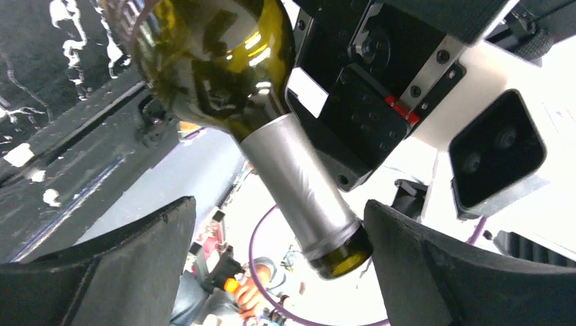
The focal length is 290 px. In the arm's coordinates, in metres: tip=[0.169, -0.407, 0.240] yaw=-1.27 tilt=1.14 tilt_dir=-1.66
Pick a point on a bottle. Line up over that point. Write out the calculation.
Bottle: at (210, 47)
Spot straight below the gripper: left of the image
Gap right in the image ≈ 0.030 m
Gap up in the image ≈ 0.057 m
Image right, in the arm's axes = (cos(yaw), sin(yaw)) = (cos(-1.27), sin(-1.27)) = (0.296, -0.955)
Image up, in the arm's axes = (-sin(yaw), cos(yaw)) = (0.955, 0.296)
Move = gap right × image right + gap up × image up = 0.030 × (0.296, -0.955) + 0.057 × (0.955, 0.296) = (0.063, -0.012) m
New position = tip + move = (0.169, -0.407) + (0.063, -0.012) = (0.232, -0.419) m
Length of the move = √(0.063² + (-0.012)²) = 0.064 m
Lined up to begin with (within 0.02 m)? 0.064 ≥ 0.02, so no
